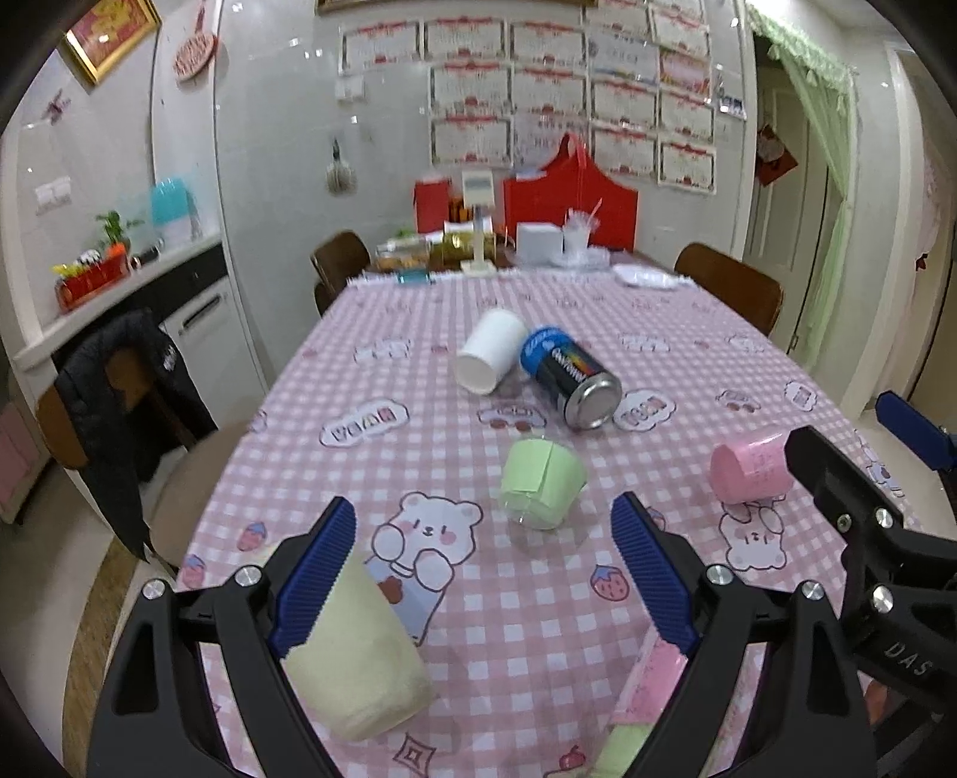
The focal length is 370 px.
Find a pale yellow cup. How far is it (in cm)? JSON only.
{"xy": [359, 665], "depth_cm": 12.7}
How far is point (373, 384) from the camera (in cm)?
42.2
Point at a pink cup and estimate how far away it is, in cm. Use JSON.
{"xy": [751, 470], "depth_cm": 23.5}
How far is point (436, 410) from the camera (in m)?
0.383
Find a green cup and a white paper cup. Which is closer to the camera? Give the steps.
Green cup: pixel (542, 489), depth ≈ 23.3 cm
White paper cup: pixel (491, 358), depth ≈ 37.9 cm
Depths: 23.3 < 37.9
Closer to the camera: green cup
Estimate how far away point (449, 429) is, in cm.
35.9
